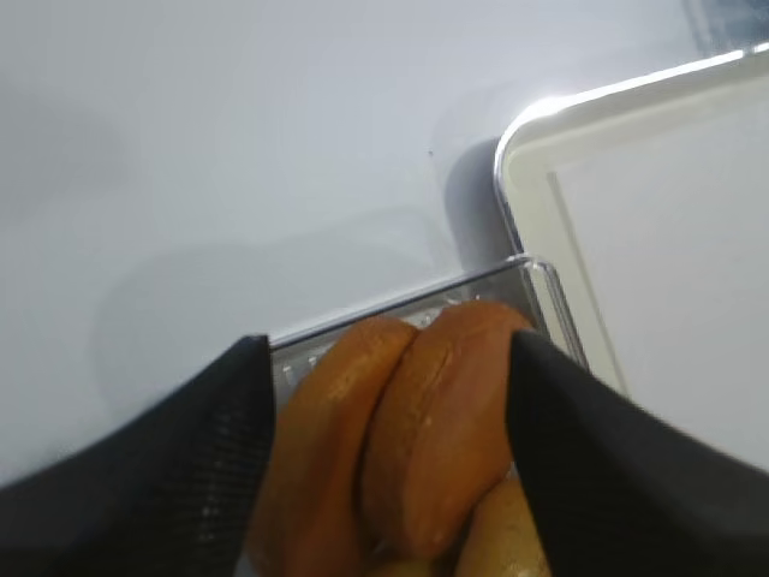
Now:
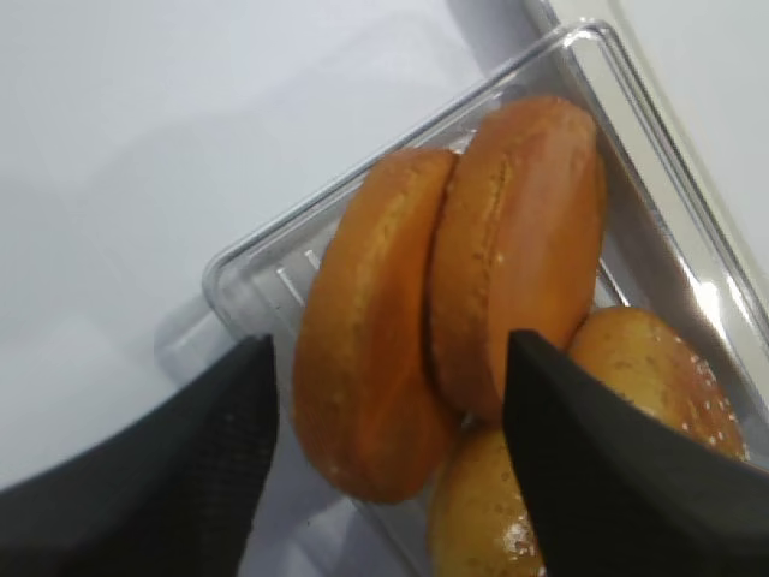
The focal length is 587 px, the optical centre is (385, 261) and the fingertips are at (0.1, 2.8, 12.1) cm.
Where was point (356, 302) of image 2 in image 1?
[312, 428]
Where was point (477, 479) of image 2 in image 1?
out of view
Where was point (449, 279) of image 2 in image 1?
[387, 427]
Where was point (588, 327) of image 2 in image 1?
[497, 491]
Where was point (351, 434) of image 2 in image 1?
[283, 531]
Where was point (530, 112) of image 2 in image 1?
[479, 314]
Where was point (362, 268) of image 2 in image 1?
[323, 404]
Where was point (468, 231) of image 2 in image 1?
[409, 394]
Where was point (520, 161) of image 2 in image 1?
[460, 351]
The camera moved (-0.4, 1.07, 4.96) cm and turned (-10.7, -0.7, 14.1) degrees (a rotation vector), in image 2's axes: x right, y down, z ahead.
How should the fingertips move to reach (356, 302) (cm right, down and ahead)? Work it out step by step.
In image 1: (312, 428)
Lens distortion: small
Corrected for the turn = (312, 428) rotated by (10.7, 0.7, -14.1) degrees = (350, 326)
Disparity in y = 326 - 302 = 24 px
Pixels from centre = 326 - 261 = 65 px
Depth = (focal length * move down - pixels from centre * move ahead) / disparity = (587 * 1.07 - 65 * 4.96) / 24 = (628.09 - 322.4) / 24 = 305.69 / 24 = 12.7 cm
Right of the camera = (x - centre x) * depth / focal length = (356 - 385) * 12.7 / 587 = -0.6 cm
Down from the camera = (y - centre y) * depth / focal length = (302 - 261) * 12.7 / 587 = 0.9 cm
From the fingertips = (right, down, depth) - fingertips = (-0.6, 0.9, 12.7) - (0.1, 2.8, 12.1) = (-0.7, -1.9, 0.6) cm
Between the fingers? maybe
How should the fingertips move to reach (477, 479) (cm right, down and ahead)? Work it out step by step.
In image 1: out of view, so can't triangulate
Depth ~ 16.8 cm
Right of the camera = (x - centre x) * depth / focal length = (477 - 385) * 16.8 / 587 = 2.6 cm
Down from the camera = (y - centre y) * depth / focal length = (479 - 261) * 16.8 / 587 = 6.2 cm
From the fingertips = (right, down, depth) - fingertips = (2.6, 6.2, 16.8) - (0.1, 2.8, 12.1) = (2.5, 3.4, 4.7) cm
Between the fingers? no
